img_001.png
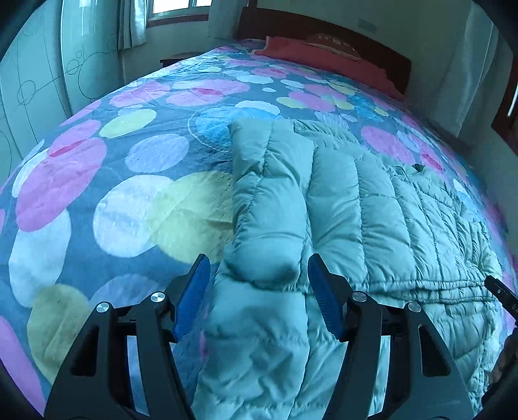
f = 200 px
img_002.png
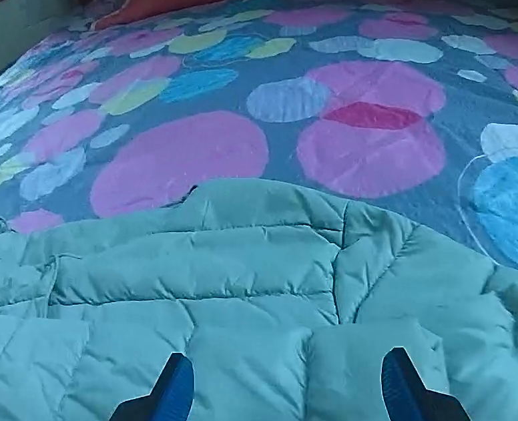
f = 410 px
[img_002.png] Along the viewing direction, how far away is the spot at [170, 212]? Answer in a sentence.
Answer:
Its depth is about 25.2 cm.
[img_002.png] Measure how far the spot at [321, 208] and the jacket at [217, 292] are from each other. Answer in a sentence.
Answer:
My estimate is 7.7 cm.
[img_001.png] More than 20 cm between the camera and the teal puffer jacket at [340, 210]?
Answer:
Nope
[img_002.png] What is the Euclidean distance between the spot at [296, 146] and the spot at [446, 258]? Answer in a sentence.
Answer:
I'd say 17.0 cm.
